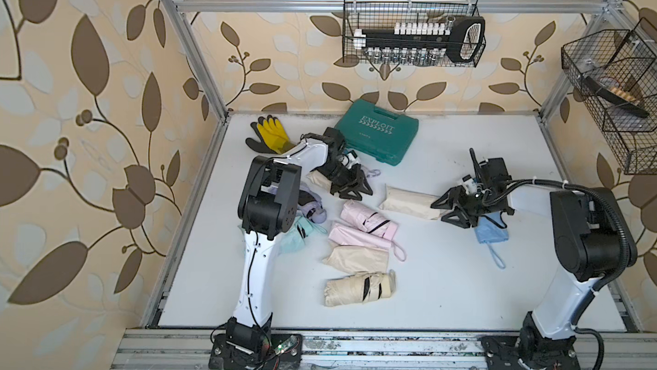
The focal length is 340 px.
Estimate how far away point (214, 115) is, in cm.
124.0
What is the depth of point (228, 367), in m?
0.73
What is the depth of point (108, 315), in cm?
72.3
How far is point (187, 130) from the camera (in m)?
1.06
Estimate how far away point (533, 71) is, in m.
1.12
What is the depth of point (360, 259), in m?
0.88
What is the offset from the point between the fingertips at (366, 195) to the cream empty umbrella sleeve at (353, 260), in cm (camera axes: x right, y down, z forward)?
-3.6, 14.7, -13.2
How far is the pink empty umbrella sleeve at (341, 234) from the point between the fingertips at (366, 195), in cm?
14.8
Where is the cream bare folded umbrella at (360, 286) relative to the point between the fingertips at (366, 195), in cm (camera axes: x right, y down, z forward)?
-1.7, 18.8, -19.5
